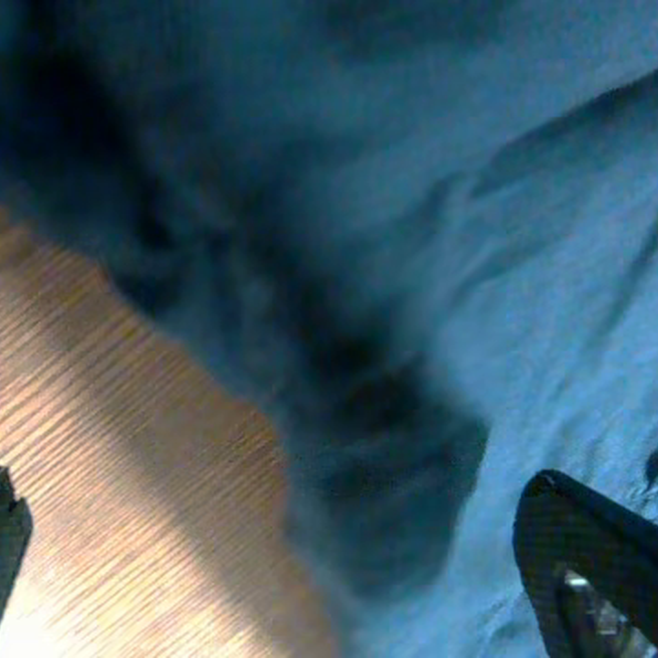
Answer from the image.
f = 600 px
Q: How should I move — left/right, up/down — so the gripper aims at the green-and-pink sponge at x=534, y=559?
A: I can't answer that: there isn't a green-and-pink sponge in the photo.
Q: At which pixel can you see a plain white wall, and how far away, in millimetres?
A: I don't see any plain white wall in this image.
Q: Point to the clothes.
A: x=565, y=240
